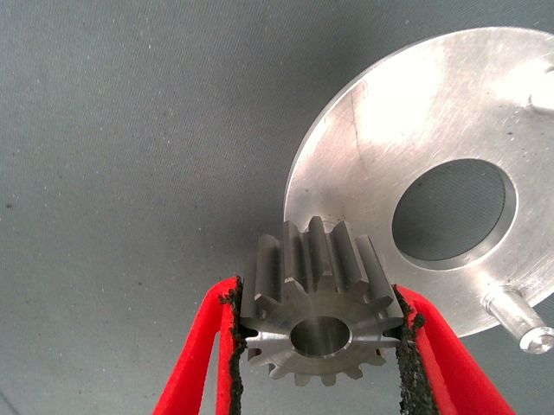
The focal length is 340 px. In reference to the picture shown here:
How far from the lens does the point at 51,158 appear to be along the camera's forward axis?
0.408 ft

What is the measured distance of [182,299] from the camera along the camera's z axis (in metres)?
0.156

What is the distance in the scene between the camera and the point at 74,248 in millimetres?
141

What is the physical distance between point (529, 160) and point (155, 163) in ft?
0.469

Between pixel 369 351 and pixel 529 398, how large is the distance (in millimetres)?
186

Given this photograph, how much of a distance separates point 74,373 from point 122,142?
0.434 ft

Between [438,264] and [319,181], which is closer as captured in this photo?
[319,181]

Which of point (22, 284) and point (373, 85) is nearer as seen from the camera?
point (373, 85)

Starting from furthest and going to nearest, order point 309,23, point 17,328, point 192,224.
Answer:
point 17,328 → point 192,224 → point 309,23

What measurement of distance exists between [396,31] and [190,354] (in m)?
0.113

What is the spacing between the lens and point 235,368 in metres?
0.071

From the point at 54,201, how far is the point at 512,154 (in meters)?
0.179

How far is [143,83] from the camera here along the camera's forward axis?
0.115m

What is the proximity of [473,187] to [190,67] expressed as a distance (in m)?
0.119

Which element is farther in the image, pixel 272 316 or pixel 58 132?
pixel 58 132

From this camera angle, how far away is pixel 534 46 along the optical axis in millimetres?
111

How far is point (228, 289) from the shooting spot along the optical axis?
0.281ft

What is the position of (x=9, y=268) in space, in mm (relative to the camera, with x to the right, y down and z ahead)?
(-119, 25, 144)

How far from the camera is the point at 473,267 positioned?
147 millimetres

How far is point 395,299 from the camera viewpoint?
84 mm

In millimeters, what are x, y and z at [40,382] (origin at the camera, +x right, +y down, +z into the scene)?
(-128, 91, 176)

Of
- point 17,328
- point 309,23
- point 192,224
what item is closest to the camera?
point 309,23

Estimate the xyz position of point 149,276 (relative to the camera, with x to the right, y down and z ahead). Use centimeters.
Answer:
(-5.9, 2.9, 14.9)
